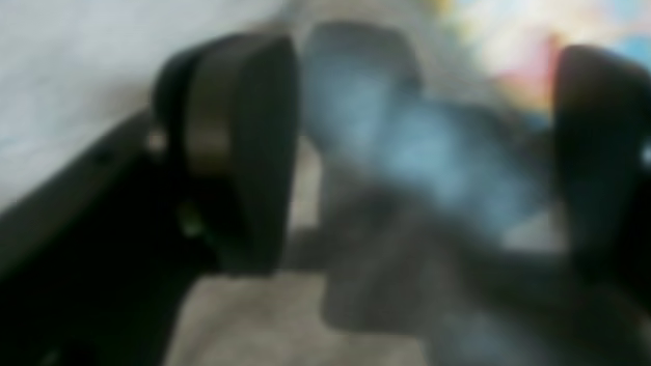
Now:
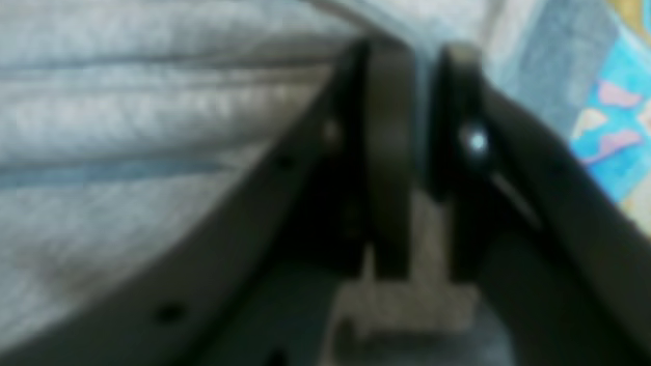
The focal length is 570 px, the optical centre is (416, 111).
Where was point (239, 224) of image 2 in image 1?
on the gripper
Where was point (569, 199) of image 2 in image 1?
on the gripper
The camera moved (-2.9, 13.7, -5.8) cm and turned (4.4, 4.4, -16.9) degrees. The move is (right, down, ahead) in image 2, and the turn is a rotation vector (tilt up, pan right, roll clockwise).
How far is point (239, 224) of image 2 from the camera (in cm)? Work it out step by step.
Same point in image 1: it moves with the camera, so can't triangulate
Depth ≈ 7.3 cm
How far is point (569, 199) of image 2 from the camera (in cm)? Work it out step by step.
Same point in image 1: it moves with the camera, so can't triangulate
Depth ≈ 7.5 cm
